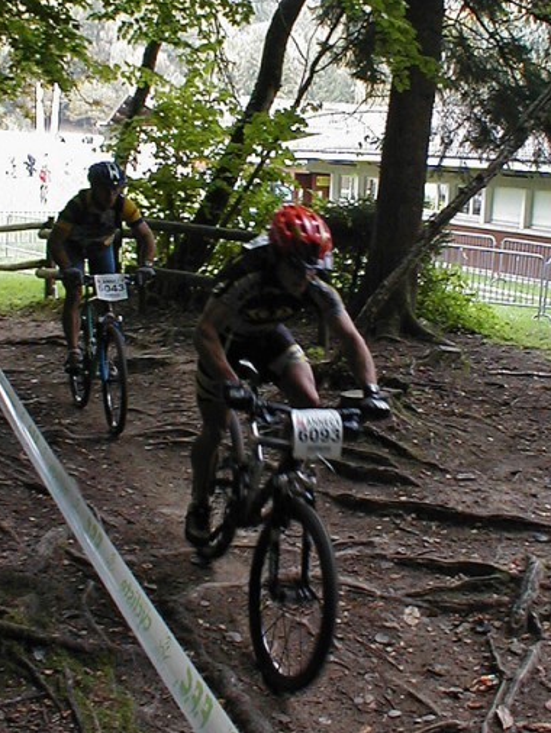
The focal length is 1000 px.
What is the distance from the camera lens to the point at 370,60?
1174 cm

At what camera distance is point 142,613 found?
9.88ft

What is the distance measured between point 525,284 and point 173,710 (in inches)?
660

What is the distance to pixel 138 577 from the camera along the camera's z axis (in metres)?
5.17

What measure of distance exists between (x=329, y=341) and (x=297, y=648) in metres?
6.44

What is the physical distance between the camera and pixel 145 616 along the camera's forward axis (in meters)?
3.01

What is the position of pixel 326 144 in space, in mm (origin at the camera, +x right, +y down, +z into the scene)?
(1688, -7312, 32743)

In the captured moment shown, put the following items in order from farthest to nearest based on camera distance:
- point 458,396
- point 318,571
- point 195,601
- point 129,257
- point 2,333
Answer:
point 129,257
point 2,333
point 458,396
point 195,601
point 318,571

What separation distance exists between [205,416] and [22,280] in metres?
18.1

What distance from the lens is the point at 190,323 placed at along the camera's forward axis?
12.1m

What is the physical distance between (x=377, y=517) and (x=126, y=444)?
213 cm

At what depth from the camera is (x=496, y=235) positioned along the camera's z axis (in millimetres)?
31598

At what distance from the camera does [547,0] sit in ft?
35.8

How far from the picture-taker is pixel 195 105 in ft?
42.6

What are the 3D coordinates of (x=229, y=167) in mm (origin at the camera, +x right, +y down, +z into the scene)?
(-579, -2523, 12580)

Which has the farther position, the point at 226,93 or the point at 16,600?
the point at 226,93

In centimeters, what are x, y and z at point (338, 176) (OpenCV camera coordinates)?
(210, -637, 3332)

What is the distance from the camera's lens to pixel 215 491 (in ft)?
17.4

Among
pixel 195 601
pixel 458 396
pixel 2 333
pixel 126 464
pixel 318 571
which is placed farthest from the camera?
pixel 2 333

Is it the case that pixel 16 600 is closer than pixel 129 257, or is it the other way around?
pixel 16 600

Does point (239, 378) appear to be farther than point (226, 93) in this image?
No

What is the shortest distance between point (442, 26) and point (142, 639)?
382 inches

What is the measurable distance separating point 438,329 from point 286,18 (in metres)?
4.57
